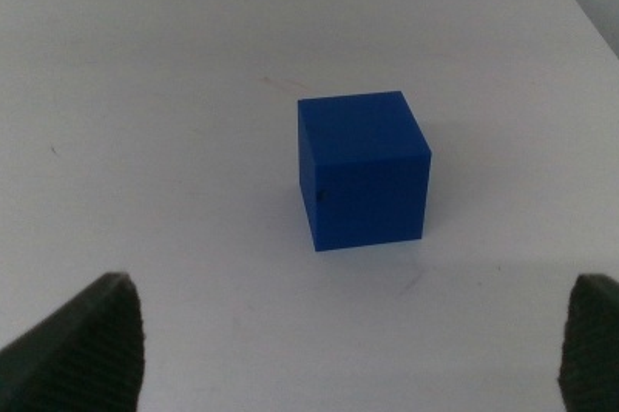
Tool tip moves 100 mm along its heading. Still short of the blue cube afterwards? yes
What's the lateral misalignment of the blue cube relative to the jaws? 14 mm to the right
